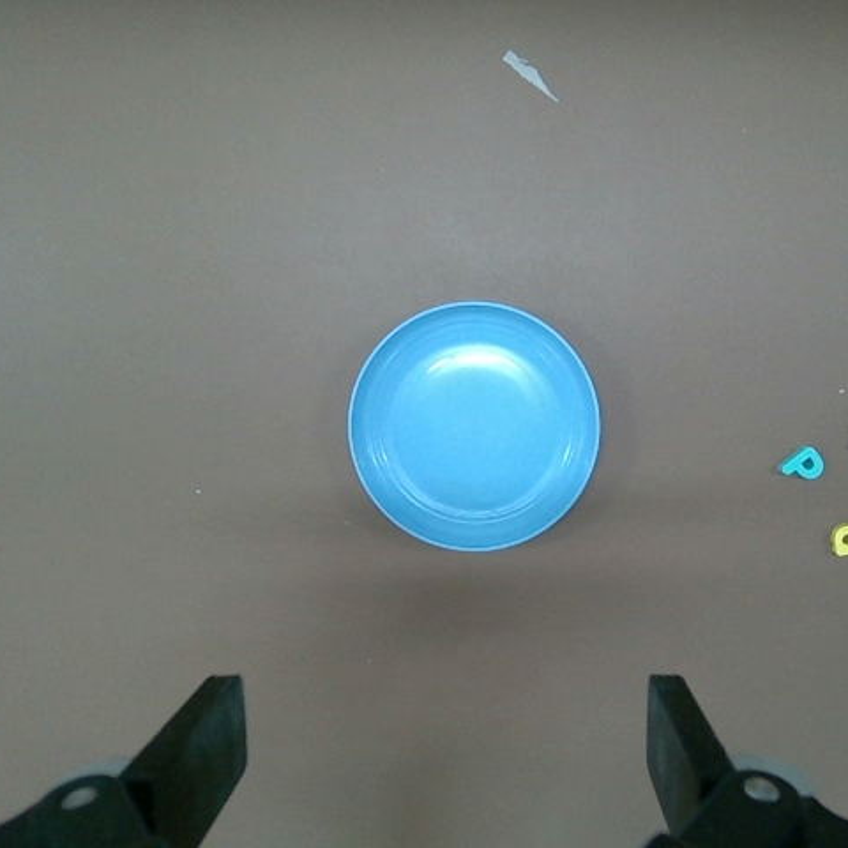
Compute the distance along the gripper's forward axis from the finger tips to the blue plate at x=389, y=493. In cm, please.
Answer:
38.7cm
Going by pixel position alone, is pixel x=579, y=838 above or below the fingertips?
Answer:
below
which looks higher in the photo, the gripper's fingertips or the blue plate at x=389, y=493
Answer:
the blue plate at x=389, y=493
